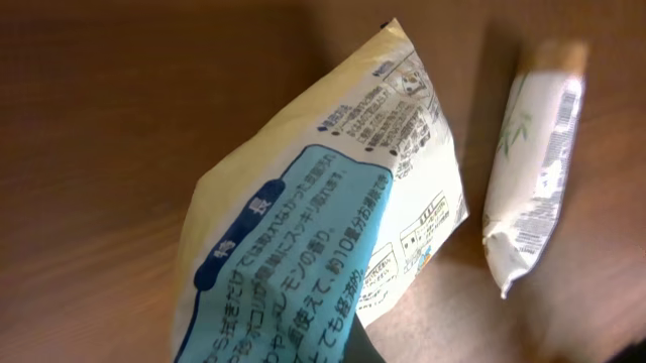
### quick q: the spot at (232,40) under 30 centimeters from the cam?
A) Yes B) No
A

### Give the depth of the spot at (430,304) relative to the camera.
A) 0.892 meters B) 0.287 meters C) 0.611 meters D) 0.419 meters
B

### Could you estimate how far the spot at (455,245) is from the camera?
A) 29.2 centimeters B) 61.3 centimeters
A

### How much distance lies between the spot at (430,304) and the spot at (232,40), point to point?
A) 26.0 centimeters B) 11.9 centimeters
A

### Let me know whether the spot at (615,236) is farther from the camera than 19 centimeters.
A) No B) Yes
B

